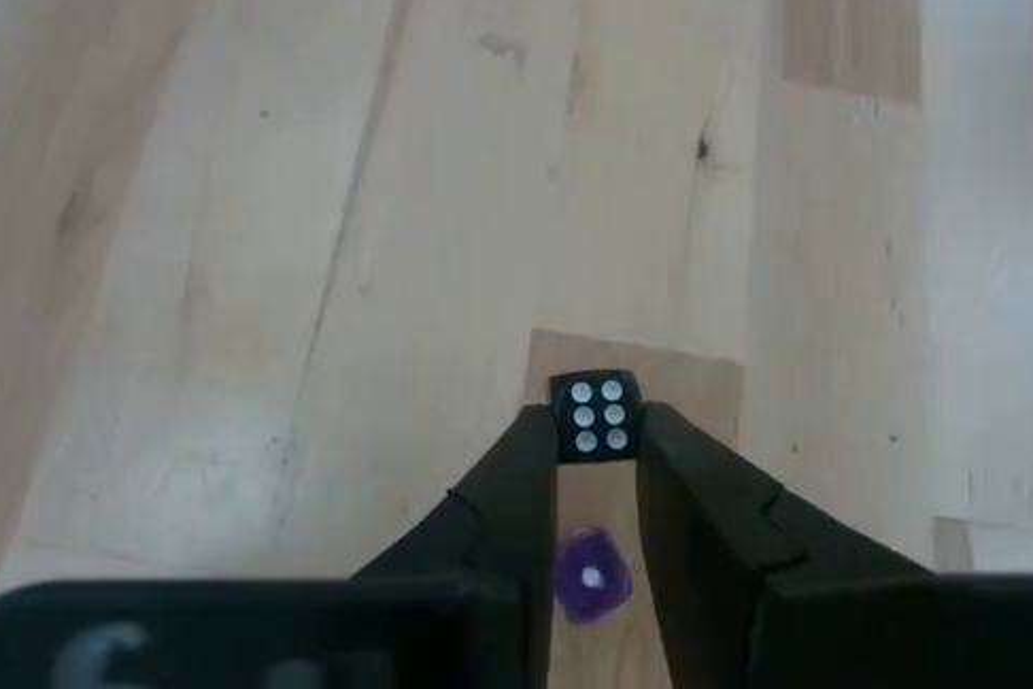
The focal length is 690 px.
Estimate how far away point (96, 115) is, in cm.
14.5
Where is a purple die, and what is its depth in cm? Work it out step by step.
Pixel: (589, 564)
Opposite edges: (567, 538), (608, 612)
Size in the image = √((608 - 567)² + (612 - 538)²) = 85 px
Real size ≈ 1.4 cm
Distance from the camera = focal length · real size / size in the image = 690 · 1.4 / 85 = 11.4 cm
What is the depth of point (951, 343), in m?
0.155
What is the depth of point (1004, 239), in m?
0.164
